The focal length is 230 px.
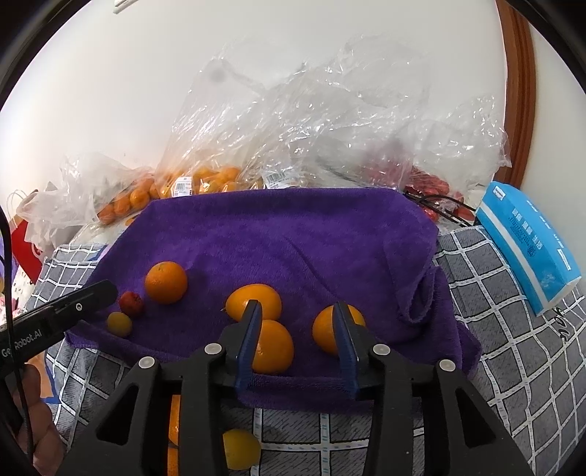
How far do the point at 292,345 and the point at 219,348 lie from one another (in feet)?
0.21

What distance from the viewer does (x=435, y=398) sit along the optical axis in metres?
0.05

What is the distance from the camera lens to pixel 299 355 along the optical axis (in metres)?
0.14

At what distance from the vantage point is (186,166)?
31.5 centimetres

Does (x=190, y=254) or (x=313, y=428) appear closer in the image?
(x=313, y=428)

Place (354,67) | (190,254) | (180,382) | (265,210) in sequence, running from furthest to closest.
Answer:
1. (265,210)
2. (190,254)
3. (354,67)
4. (180,382)

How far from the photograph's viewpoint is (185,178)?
1.028ft

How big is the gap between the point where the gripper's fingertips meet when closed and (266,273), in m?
0.08

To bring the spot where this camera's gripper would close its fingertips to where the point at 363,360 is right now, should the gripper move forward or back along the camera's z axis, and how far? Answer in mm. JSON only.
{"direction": "back", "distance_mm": 58}

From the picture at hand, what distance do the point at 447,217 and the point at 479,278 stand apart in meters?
0.10

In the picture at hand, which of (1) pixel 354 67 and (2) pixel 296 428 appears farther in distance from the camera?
(1) pixel 354 67

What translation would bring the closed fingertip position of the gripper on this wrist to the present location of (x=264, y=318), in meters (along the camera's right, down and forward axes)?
(-0.023, 0.009, 0.013)

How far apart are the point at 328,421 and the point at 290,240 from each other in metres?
0.17

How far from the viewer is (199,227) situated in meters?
0.26

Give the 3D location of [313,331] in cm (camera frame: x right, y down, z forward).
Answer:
(1.1, 5.3, 13.7)

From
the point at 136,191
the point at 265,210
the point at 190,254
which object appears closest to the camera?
the point at 190,254

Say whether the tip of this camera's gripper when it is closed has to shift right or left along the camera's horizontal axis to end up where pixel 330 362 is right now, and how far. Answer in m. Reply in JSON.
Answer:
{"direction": "right", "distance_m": 0.021}

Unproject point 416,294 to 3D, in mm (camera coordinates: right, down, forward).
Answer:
(86, 32, 144)

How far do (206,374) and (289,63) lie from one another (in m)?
0.41

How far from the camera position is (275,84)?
0.30 m

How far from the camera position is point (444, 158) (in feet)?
0.89

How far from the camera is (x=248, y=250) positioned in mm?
226

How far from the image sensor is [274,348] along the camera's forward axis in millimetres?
122

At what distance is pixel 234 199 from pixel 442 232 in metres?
0.25

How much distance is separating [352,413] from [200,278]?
17.2 centimetres

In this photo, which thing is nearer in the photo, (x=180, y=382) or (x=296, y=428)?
(x=180, y=382)

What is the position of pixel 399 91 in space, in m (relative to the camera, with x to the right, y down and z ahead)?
(0.095, -0.146, 0.154)
